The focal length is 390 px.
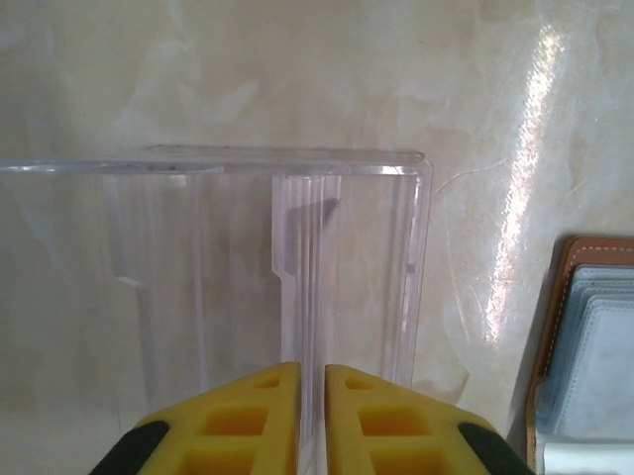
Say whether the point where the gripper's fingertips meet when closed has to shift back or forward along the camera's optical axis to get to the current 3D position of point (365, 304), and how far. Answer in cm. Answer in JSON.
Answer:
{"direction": "forward", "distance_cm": 5.2}

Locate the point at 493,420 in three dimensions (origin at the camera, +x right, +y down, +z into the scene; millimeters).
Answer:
(77, 75, 162)

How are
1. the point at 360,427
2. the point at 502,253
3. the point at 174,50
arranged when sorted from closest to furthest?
the point at 360,427 → the point at 174,50 → the point at 502,253

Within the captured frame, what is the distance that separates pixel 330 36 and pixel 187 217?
0.076 meters

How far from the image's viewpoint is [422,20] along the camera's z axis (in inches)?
4.84

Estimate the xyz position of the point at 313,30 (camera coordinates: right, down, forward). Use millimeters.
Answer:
(1, -67, 122)

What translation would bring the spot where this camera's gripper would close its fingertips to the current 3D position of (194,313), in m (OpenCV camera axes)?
(-0.043, -0.008, 0.049)

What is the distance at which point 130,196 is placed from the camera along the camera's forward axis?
0.132m

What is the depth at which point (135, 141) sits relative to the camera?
128mm

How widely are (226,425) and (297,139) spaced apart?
0.296 feet

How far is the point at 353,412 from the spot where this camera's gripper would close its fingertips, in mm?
27

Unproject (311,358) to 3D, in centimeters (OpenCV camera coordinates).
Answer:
(0.0, 4.5, 14.8)

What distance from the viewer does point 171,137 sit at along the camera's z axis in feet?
0.420

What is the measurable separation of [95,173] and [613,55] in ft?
0.581

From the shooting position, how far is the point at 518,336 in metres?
0.153

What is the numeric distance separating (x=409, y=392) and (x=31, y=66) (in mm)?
143

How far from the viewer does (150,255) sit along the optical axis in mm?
137

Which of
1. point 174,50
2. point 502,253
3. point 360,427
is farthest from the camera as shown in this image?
point 502,253

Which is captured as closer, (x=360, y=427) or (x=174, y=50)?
(x=360, y=427)

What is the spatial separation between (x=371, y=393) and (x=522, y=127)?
10.9 centimetres

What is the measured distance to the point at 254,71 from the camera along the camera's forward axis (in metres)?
0.124

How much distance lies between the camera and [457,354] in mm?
153

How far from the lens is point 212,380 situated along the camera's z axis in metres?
0.150

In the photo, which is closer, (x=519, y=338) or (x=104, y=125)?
(x=104, y=125)

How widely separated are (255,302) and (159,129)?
0.222ft

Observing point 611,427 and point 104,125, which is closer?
point 104,125

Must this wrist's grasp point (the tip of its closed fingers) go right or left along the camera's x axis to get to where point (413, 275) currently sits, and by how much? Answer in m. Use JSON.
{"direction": "right", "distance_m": 0.037}
